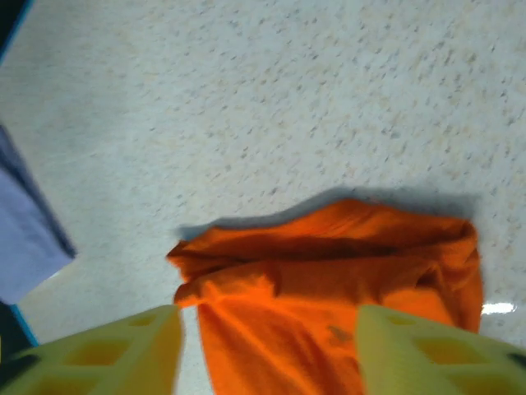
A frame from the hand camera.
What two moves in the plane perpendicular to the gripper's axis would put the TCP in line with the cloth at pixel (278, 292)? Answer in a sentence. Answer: To center the cloth at pixel (278, 292) on the tool axis, the gripper moves 0.8 cm to the right and 9.5 cm down.
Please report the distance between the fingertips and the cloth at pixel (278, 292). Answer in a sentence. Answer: The fingertips are 15.1 cm from the cloth at pixel (278, 292).
